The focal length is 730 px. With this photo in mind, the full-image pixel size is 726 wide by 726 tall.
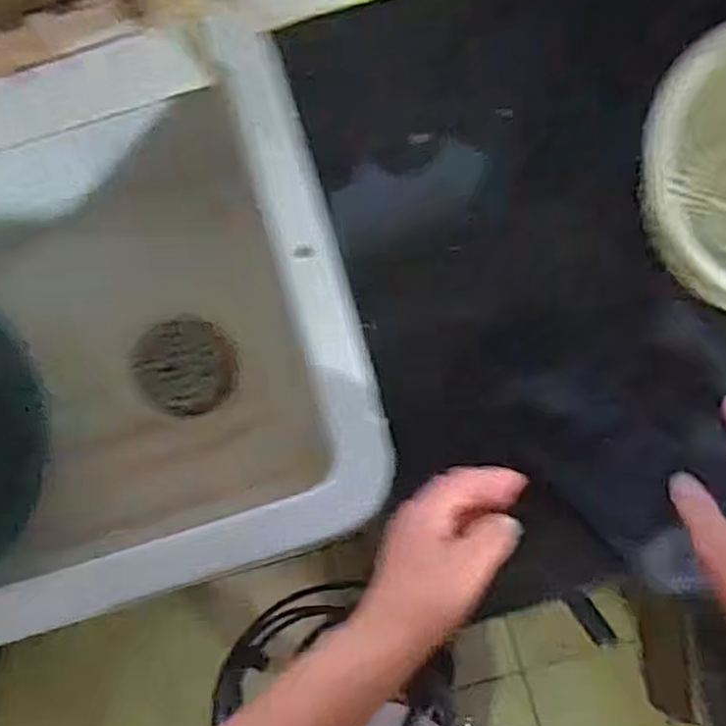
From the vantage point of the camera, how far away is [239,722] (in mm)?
332

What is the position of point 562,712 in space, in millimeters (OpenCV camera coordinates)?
(331, 589, 1123)

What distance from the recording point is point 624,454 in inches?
21.99

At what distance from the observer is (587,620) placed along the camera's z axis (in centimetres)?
103.4

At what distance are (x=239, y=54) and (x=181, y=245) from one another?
0.747 feet

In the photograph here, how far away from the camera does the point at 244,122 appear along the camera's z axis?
0.574 meters

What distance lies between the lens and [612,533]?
1.789 ft

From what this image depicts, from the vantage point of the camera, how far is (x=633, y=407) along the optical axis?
56.6 cm

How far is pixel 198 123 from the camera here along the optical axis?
0.786m

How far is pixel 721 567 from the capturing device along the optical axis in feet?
1.454

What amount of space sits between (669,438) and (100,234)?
507 mm

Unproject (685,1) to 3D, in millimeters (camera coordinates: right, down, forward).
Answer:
(274, -290, 733)

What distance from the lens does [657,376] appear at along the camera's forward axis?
56.6 centimetres

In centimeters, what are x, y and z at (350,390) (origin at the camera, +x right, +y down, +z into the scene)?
(-1.0, 2.9, 52.8)
